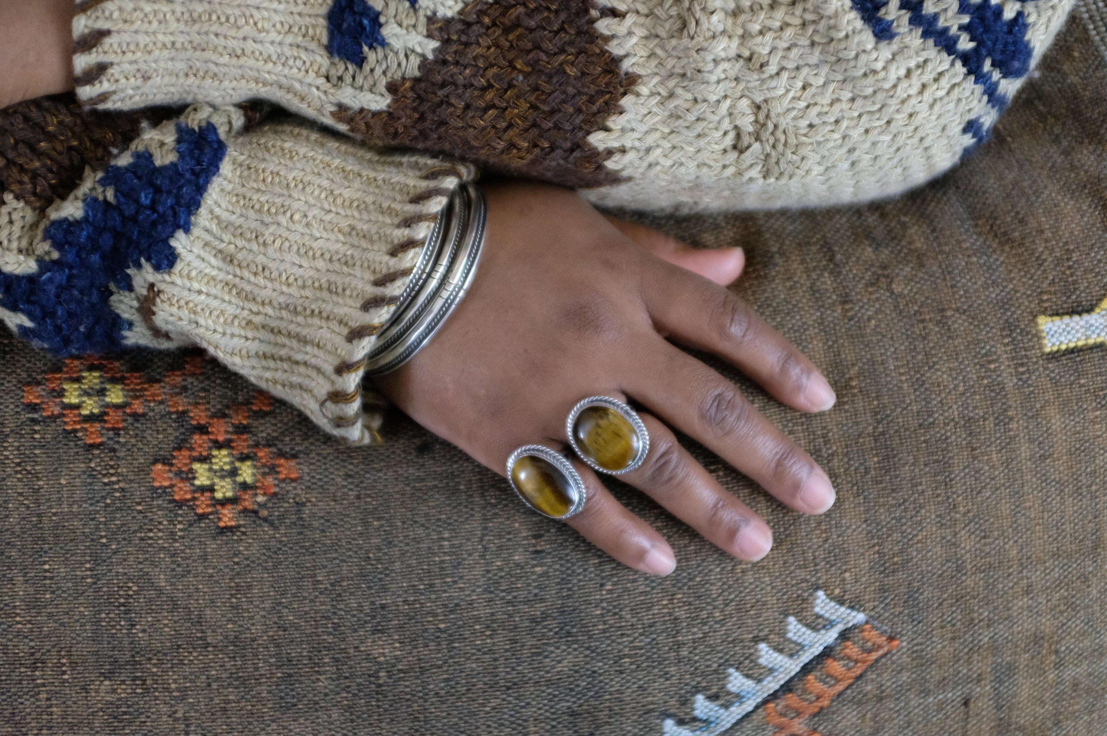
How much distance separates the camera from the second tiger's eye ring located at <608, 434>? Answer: Somewhere near 37.8 centimeters.
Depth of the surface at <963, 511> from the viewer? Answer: The camera is 39.5 centimeters from the surface at <963, 511>.
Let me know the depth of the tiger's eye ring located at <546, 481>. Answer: Somewhere near 38.2 centimeters.
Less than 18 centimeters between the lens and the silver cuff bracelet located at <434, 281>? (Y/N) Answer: N.
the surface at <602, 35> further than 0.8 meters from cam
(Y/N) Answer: N.
